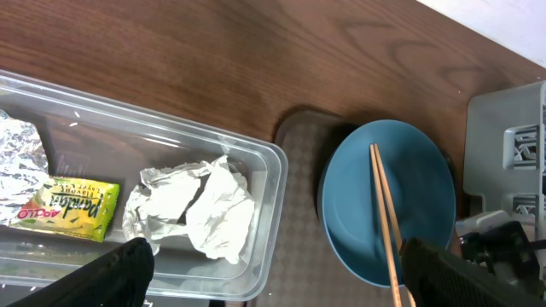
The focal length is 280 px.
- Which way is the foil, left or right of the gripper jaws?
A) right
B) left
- B
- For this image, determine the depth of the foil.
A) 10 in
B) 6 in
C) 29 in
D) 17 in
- A
